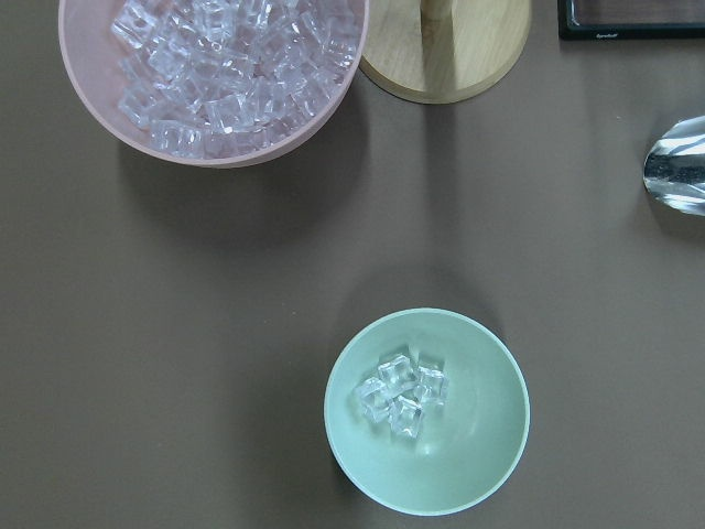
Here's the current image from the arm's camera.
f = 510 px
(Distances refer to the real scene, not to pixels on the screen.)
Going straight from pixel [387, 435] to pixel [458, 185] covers 20.2 cm.
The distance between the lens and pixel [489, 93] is 40.7 cm.
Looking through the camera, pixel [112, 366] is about 40.2 cm away.
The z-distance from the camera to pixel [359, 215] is 40.4 cm.
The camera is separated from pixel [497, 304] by 39.7 cm.
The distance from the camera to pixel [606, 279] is 39.4 cm.
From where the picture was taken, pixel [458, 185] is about 40.3 cm away.
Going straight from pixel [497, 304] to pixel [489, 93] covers 16.9 cm.
